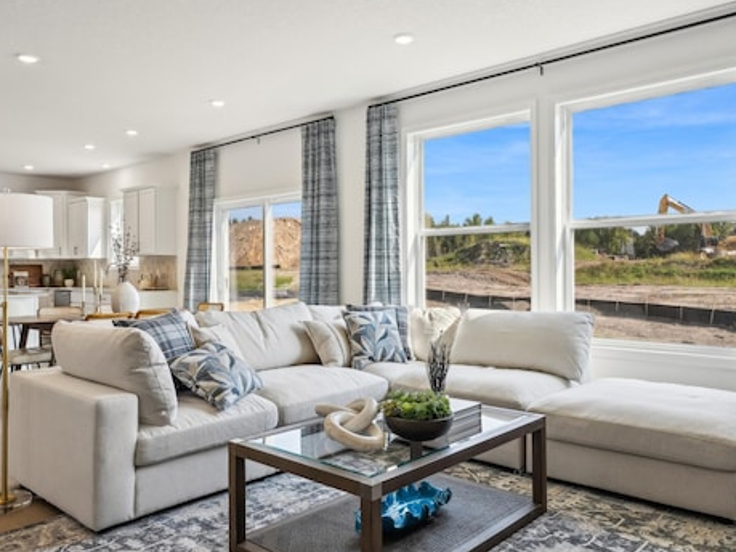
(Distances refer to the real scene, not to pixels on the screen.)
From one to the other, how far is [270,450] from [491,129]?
11.7ft

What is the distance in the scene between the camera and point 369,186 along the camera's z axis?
5578mm

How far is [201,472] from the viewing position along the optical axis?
9.91 feet

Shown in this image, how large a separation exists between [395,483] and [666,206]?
3.11 m

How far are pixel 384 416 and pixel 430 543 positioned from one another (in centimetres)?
53

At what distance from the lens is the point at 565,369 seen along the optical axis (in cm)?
396

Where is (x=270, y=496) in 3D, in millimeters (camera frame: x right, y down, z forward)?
(-491, 1105, 3132)

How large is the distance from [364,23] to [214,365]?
2.26m

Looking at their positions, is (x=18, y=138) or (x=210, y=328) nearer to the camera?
(x=210, y=328)

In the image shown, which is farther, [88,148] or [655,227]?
[88,148]

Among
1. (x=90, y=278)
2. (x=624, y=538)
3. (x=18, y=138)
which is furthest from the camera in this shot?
(x=90, y=278)

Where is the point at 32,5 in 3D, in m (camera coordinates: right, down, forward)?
(-1.91, -1.54, 3.53)

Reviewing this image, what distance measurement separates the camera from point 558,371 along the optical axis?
396 cm

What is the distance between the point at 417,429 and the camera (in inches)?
95.5

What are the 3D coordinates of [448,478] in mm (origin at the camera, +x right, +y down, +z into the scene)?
(412, 1050, 3274)

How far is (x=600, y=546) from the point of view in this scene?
8.55 ft

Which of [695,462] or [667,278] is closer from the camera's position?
[695,462]

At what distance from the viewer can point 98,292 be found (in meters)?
5.98

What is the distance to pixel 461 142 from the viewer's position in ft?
17.4

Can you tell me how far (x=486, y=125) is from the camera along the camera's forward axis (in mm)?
5113

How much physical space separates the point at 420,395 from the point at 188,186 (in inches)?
240

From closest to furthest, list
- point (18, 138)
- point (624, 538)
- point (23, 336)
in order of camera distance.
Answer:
point (624, 538)
point (23, 336)
point (18, 138)

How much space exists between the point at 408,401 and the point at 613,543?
1.06m
